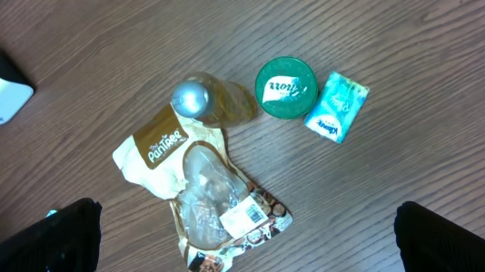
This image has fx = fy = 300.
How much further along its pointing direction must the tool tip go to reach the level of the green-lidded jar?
20.9 centimetres.
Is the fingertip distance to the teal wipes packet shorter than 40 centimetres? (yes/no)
Yes.
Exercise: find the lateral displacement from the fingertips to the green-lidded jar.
Right 3.1 centimetres.
